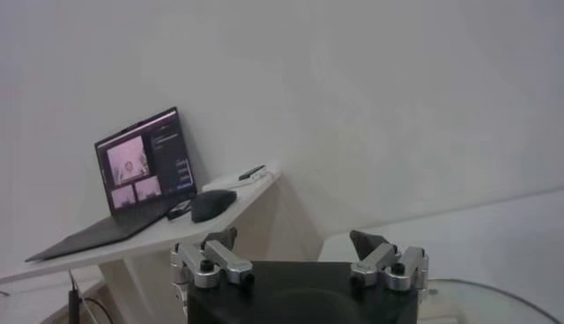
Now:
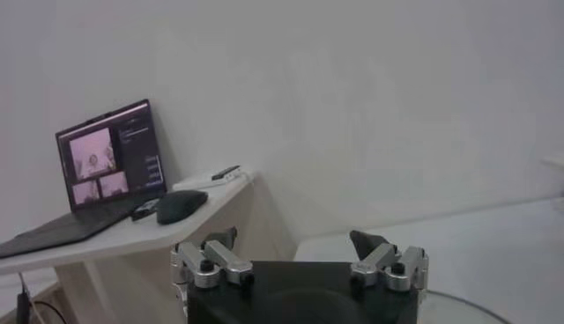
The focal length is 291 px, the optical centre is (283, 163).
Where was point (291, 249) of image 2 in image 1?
[317, 246]
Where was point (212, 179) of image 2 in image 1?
[239, 179]
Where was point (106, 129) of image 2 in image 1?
[139, 137]
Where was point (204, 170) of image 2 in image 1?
[231, 171]
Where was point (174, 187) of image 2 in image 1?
[204, 188]
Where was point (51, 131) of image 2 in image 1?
[90, 141]
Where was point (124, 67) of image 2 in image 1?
[153, 78]
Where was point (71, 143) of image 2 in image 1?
[109, 151]
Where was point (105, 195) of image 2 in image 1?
[140, 198]
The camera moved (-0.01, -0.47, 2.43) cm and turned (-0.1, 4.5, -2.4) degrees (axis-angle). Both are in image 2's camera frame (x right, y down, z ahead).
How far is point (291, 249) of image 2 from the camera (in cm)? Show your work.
In image 1: (317, 246)
Lens distortion: small
Corrected for the turn = (317, 246) rotated by (0.1, -4.5, 2.4) degrees = (291, 246)
Shift in y = 246 - 249 = -3 px, too small to triangulate
Depth: about 74.9 cm
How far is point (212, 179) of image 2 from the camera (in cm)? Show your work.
In image 1: (239, 179)
Lens distortion: small
Corrected for the turn = (239, 179) rotated by (0.1, -4.5, 2.4) degrees = (215, 176)
Shift in x = 215 - 212 = 3 px, too small to triangulate
Depth: about 65.8 cm
